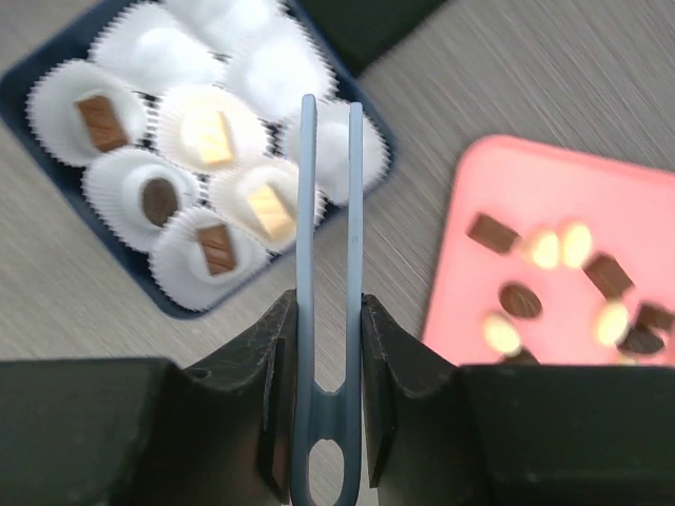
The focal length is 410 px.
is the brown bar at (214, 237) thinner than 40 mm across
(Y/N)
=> Y
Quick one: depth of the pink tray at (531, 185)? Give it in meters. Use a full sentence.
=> Measured from the camera, the pink tray at (531, 185) is 0.322 m away.
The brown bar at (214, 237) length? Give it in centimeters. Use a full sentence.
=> The overall length of the brown bar at (214, 237) works out to 3.4 cm.
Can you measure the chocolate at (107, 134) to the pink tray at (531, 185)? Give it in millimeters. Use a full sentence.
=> The estimated distance from the pink tray at (531, 185) to the chocolate at (107, 134) is 313 mm.
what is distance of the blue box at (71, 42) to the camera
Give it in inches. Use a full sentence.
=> Seen from the camera, the blue box at (71, 42) lies at a depth of 9.7 in.
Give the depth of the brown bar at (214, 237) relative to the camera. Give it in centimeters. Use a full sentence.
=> In this image, the depth of the brown bar at (214, 237) is roughly 29.1 cm.
